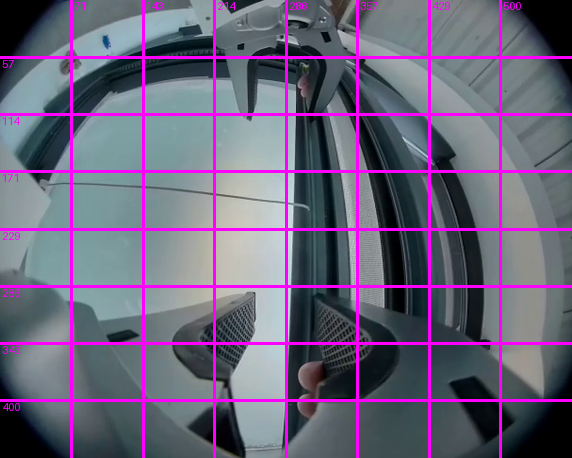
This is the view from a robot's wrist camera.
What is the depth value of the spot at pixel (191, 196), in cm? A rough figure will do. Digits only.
17
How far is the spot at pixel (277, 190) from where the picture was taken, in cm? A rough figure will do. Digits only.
19
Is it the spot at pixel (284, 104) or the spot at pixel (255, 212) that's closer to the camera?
spot at pixel (255, 212)
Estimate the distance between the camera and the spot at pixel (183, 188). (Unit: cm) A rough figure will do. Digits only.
17
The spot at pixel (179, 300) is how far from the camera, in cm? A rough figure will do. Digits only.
14
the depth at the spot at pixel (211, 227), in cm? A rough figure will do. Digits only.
16
